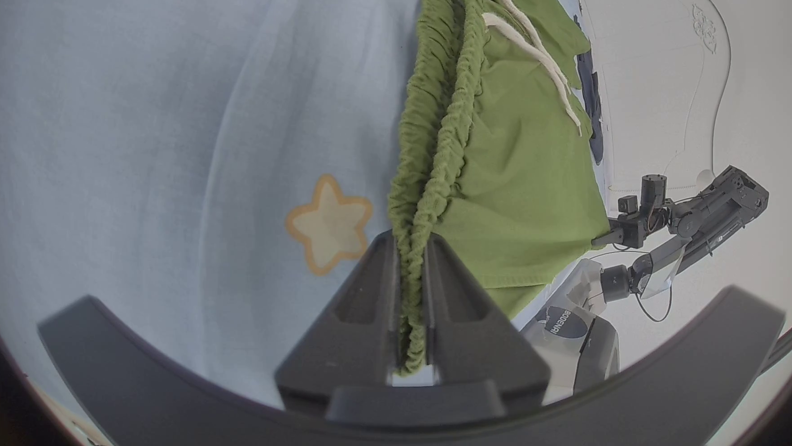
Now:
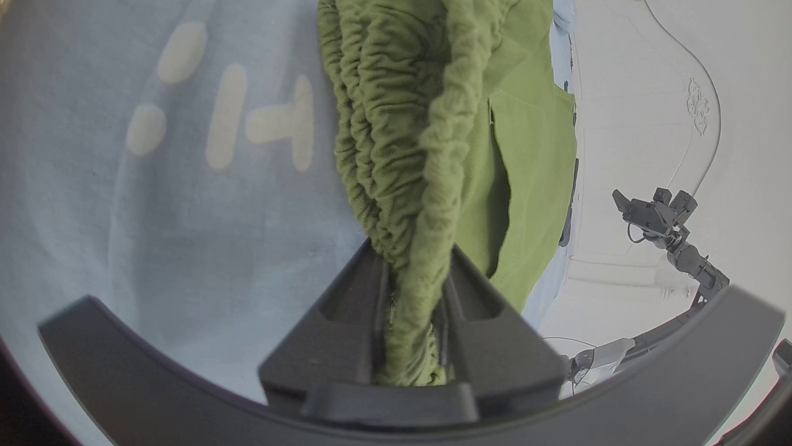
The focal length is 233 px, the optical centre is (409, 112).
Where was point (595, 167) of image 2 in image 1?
[618, 97]
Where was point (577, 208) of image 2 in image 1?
[607, 138]
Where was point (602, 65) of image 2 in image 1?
[609, 6]
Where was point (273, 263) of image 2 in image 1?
out of view
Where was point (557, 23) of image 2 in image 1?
out of view
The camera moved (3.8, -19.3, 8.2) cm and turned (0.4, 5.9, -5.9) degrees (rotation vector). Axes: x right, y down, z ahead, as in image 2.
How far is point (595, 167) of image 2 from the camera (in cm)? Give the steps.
Match in image 1: (618, 97)
Lens distortion: too large to triangulate
Depth by eye ~ 77.1 cm
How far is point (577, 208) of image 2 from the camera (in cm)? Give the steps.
Match in image 1: (607, 138)
Lens distortion: too large to triangulate
Depth by eye ~ 76.7 cm
